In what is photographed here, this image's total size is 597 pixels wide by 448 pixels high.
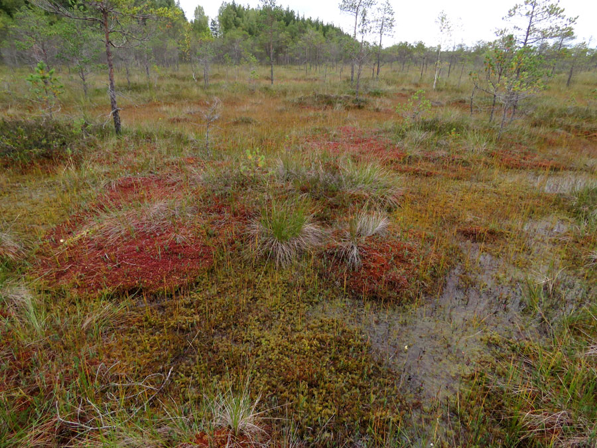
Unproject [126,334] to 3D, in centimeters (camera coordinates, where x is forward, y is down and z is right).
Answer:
(221, 90, -140)

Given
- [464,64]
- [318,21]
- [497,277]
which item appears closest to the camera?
[497,277]

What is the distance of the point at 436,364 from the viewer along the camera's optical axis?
2.09 m

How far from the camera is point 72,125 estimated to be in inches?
255

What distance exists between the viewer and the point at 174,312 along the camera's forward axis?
2.44 m

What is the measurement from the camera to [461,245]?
11.7ft

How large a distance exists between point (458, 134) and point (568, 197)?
12.8 feet

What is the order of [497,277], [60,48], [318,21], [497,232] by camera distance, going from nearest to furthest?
[497,277] → [497,232] → [60,48] → [318,21]

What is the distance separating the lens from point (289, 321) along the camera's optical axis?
246 centimetres

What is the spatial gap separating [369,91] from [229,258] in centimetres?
1813

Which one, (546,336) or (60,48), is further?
(60,48)

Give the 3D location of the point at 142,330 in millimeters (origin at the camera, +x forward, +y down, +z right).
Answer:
(2279, 893, -1301)

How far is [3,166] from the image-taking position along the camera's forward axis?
5078 mm

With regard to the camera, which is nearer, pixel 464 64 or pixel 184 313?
pixel 184 313

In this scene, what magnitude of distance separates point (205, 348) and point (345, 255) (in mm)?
1791

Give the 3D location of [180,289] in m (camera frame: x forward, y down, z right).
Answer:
(2.76, 0.66, -1.20)

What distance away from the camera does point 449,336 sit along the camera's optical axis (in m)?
2.32

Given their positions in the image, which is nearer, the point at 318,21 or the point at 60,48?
the point at 60,48

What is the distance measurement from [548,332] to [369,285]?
4.93 feet

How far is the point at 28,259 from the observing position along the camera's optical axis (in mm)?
2920

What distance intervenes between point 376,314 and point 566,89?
26750 millimetres

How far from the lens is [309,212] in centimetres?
403

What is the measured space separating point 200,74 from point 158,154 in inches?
838
